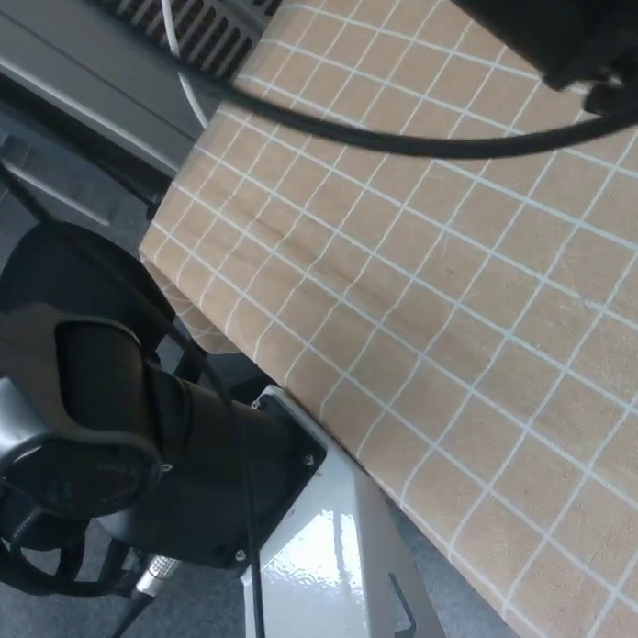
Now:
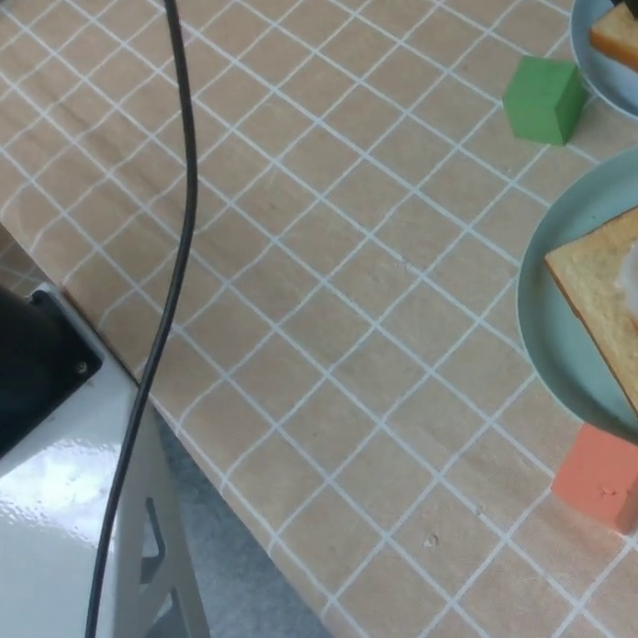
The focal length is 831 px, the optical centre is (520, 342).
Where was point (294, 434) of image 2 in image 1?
[506, 494]
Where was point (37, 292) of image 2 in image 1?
[262, 396]
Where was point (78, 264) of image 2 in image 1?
[293, 363]
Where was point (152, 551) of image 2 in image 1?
[404, 623]
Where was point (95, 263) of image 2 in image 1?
[307, 358]
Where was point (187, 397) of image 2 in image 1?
[405, 472]
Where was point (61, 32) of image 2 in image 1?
[248, 155]
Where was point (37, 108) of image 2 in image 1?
[239, 229]
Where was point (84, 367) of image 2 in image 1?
[311, 459]
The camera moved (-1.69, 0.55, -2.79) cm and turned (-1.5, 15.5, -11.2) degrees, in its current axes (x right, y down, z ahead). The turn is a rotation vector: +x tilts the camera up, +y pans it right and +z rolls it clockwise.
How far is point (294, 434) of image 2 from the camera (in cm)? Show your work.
Match in image 1: (506, 494)
Lens distortion: small
Corrected for the turn = (506, 494) rotated by (1.5, -15.5, 11.2) degrees = (247, 450)
Shift in x = 247 - 294 = -47 px
Pixels from centre = 247 - 520 = -273 px
Depth = (focal length × move right - pixels from centre × move ahead) / shift = (831 × (-1.69) - (-273) × (-2.79)) / (-47) = (-1404.39 - 761.67) / (-47) = -2166.06 / (-47) = 46.1 cm
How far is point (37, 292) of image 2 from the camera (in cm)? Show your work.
Match in image 1: (262, 396)
Lens distortion: small
Corrected for the turn = (262, 396) rotated by (1.5, -15.5, 11.2) degrees = (-17, 298)
Shift in x = -17 - 37 = -54 px
Pixels from centre = -17 - 520 = -537 px
Depth = (focal length × move right - pixels from centre × move ahead) / shift = (831 × (-1.69) - (-537) × (-2.79)) / (-54) = (-1404.39 - 1498.23) / (-54) = -2902.62 / (-54) = 53.8 cm
